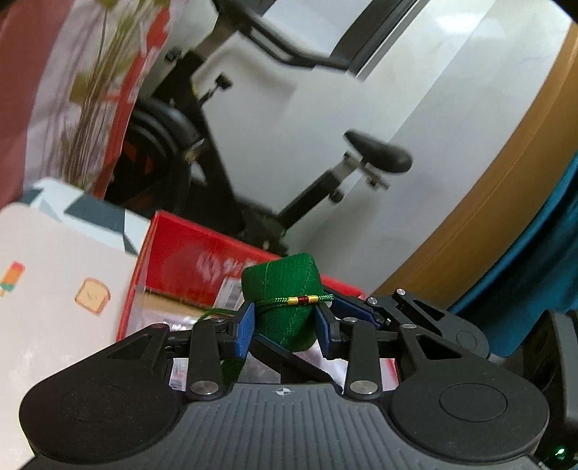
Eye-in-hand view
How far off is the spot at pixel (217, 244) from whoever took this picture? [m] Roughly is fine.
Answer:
0.30 m
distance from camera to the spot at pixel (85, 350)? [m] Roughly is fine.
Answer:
0.21 m
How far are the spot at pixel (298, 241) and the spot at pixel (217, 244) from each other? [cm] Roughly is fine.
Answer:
110 cm
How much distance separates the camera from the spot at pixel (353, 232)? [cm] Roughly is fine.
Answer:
109 cm
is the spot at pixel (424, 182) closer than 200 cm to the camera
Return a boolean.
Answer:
true
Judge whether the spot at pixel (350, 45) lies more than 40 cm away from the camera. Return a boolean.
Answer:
true
